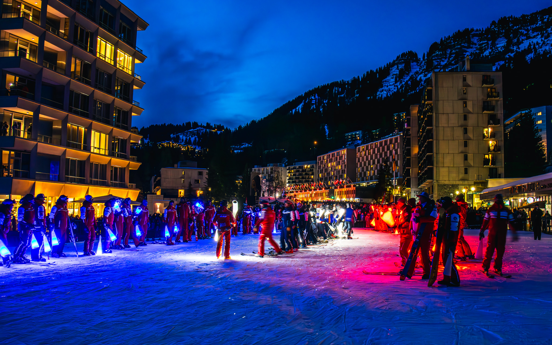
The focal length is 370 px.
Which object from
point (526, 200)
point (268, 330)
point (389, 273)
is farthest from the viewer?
point (526, 200)

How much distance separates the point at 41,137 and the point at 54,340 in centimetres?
3080

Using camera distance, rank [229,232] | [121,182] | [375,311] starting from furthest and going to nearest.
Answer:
[121,182]
[229,232]
[375,311]

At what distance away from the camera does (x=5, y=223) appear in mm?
9617

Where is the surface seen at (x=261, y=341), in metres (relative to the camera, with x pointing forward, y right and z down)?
(4.33, -0.17, 1.95)

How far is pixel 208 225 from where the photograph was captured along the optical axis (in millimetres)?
20125

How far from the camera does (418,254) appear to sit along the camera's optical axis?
440 inches

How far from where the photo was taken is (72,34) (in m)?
31.3

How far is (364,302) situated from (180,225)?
480 inches

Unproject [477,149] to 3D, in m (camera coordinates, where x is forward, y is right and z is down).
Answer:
(56.62, 30.47, -3.40)

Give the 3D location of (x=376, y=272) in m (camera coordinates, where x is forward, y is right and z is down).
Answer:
(9.07, 2.43, 2.42)

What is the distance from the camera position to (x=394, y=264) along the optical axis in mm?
10211

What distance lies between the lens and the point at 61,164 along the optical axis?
31.1m

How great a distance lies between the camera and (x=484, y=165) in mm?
56219

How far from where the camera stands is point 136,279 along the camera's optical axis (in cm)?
805

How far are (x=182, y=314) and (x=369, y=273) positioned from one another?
5117 mm

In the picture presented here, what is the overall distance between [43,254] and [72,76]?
1029 inches

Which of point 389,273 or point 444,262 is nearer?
point 444,262

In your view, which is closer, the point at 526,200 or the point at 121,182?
the point at 526,200

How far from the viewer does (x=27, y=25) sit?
27125 millimetres

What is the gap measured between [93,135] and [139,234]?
78.7 feet

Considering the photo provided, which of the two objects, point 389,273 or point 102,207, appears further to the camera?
point 102,207

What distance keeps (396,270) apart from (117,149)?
36.7 m
